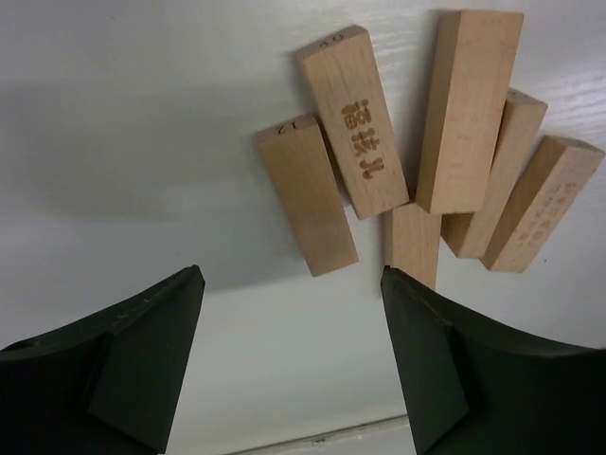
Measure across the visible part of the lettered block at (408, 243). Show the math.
True size ≈ 2.7 cm
Edge pixels: (384, 242), (438, 246)
Size in pixels = √((438 - 384)² + (246 - 242)²) = 54 px
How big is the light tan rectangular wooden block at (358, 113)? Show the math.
True size ≈ 7.4 cm
Edge pixels: (330, 37), (393, 207)
Size in pixels = √((393 - 330)² + (207 - 37)²) = 181 px
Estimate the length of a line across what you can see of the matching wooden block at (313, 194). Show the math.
True size ≈ 2.4 cm
Edge pixels: (282, 205), (336, 186)
Size in pixels = √((336 - 282)² + (205 - 186)²) = 57 px
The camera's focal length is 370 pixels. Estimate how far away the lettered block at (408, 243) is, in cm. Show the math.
Distance = focal length · true size / size in pixels = 370 · 2.7 / 54 = 18.5 cm
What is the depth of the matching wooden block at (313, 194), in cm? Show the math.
Distance = focal length · true size / size in pixels = 370 · 2.4 / 57 = 15.6 cm
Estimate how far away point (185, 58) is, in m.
0.130
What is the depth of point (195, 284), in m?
0.142
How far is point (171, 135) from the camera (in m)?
0.145
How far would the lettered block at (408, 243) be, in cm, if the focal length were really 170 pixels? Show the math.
Distance = focal length · true size / size in pixels = 170 · 2.7 / 54 = 8.5 cm
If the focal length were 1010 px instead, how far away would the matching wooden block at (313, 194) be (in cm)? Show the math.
Distance = focal length · true size / size in pixels = 1010 · 2.4 / 57 = 42.5 cm
